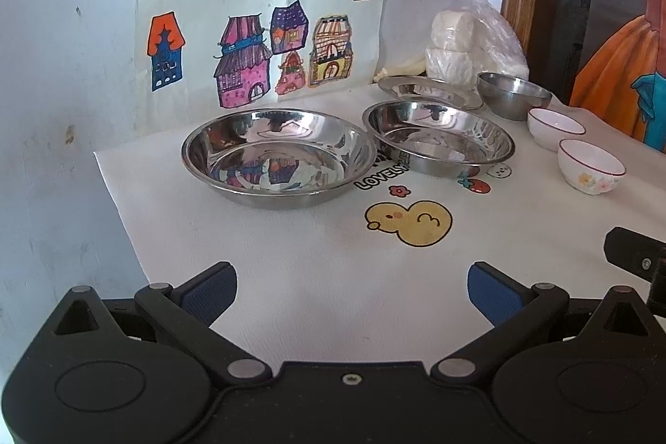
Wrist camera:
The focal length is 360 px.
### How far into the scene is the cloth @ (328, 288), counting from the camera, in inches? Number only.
8.0

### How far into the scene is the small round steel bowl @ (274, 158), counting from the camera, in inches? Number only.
12.6

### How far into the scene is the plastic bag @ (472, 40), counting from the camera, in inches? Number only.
21.8

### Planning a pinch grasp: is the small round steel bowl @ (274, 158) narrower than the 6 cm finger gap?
no

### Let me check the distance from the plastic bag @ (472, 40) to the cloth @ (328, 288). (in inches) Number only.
20.1

